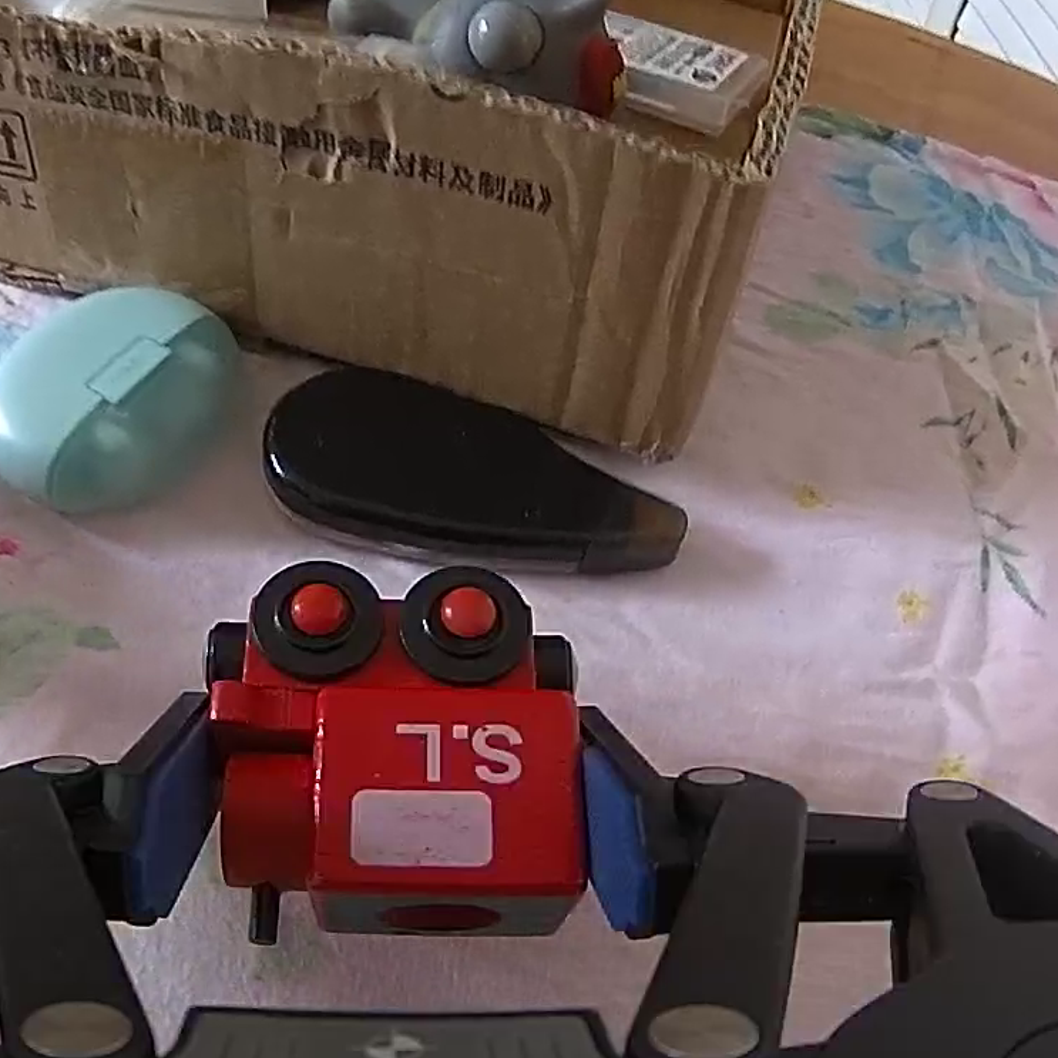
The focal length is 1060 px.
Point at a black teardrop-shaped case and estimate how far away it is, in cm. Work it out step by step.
Position in the image: (369, 456)
Opposite edges: (265, 432), (686, 529)
Span in the image = √((686 - 265)² + (529 - 432)²) = 432 px
True span ≈ 8.6 cm
Depth = focal length · true span / span in the image = 1060 · 8.6 / 432 = 21.1 cm
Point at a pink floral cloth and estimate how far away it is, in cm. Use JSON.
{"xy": [946, 538], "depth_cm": 21.2}
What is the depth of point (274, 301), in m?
0.225
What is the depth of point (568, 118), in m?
0.168
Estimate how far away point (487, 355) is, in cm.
21.2
